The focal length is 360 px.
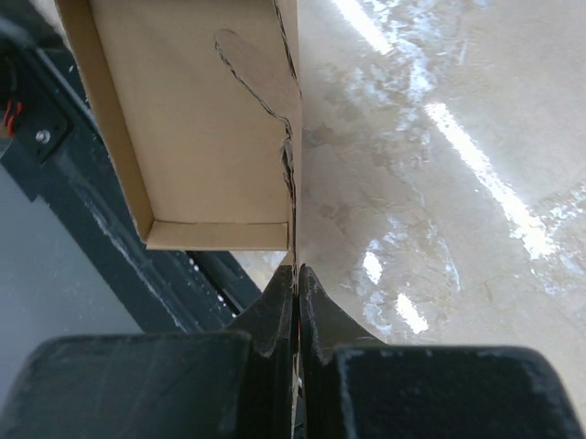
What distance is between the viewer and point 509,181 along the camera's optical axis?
289mm

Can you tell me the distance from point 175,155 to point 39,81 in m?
0.249

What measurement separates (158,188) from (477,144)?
264 mm

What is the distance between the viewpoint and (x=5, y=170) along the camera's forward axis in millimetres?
435

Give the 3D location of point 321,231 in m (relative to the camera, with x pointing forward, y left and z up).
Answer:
(0.342, -0.020, -0.006)

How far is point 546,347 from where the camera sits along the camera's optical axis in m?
0.305

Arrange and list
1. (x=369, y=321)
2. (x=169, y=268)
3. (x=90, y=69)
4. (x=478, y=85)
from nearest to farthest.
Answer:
(x=90, y=69) < (x=478, y=85) < (x=369, y=321) < (x=169, y=268)

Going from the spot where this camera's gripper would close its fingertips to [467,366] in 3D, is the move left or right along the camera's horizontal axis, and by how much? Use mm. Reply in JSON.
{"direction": "right", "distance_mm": 16}

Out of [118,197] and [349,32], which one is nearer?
[349,32]

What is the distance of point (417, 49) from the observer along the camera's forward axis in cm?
29.0

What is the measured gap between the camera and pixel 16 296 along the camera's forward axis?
18.60 inches

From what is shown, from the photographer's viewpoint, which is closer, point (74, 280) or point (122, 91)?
point (122, 91)

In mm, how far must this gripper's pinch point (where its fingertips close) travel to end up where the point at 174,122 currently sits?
167

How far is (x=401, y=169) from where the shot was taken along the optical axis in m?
0.311

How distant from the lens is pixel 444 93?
0.290 metres

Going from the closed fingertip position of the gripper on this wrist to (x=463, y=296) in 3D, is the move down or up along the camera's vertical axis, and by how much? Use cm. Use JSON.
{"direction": "down", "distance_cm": 4.6}

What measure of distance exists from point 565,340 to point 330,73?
11.93 inches

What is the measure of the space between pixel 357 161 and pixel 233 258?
0.160 metres

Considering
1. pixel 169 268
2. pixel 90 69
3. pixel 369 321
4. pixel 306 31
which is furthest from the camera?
pixel 169 268

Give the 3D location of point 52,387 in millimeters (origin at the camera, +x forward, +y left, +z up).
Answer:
(31, 21, -14)

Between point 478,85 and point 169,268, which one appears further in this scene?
point 169,268

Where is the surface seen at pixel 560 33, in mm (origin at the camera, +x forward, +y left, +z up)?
(261, -191, 141)

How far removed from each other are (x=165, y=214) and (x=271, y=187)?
100mm

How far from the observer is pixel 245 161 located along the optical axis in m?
0.284

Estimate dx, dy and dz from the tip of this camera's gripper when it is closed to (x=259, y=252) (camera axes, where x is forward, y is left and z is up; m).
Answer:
(0.216, 0.040, -0.010)

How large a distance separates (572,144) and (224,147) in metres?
0.266

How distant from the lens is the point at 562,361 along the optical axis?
30.3 cm
